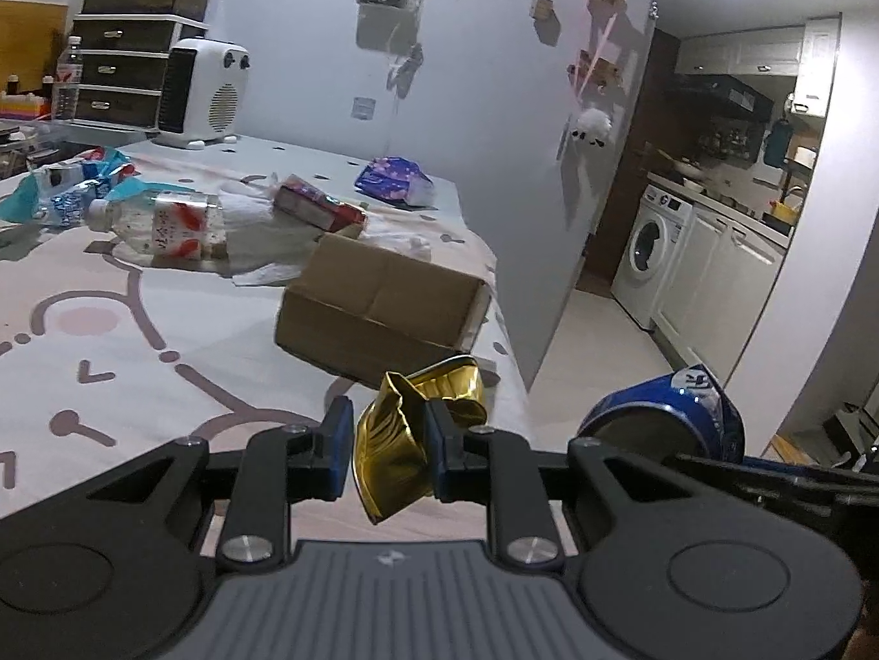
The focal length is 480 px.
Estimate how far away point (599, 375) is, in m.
2.05
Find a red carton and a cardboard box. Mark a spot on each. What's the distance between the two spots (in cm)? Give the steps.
Red carton: pixel (320, 207), depth: about 44.1 cm
Cardboard box: pixel (385, 310), depth: about 31.7 cm
Difference in the image plane: about 11.1 cm
Depth difference = 44.1 - 31.7 = 12.4 cm
Distance = sqrt(difference in the image plane^2 + depth difference^2) = sqrt(11.1^2 + 12.4^2) = 16.6 cm
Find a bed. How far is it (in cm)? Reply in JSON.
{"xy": [68, 342], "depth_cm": 27.6}
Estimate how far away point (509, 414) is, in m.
0.33
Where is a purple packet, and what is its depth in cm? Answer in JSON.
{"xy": [394, 178], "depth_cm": 81.7}
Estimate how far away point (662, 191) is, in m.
2.68
